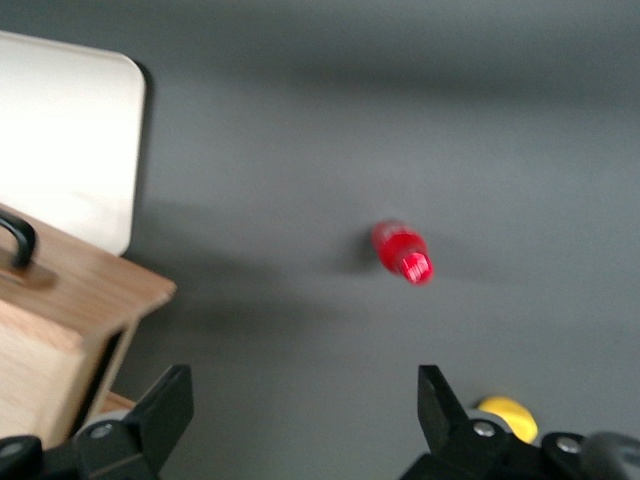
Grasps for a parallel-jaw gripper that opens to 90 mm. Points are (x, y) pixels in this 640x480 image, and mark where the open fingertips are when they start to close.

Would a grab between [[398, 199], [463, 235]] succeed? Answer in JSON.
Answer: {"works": false, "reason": "misses"}

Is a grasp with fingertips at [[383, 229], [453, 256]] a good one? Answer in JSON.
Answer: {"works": false, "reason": "slips"}

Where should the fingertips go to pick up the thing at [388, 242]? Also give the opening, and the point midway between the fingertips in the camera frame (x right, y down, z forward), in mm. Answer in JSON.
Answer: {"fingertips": [[371, 250], [448, 269]], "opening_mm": 78, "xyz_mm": [83, 19, 376]}

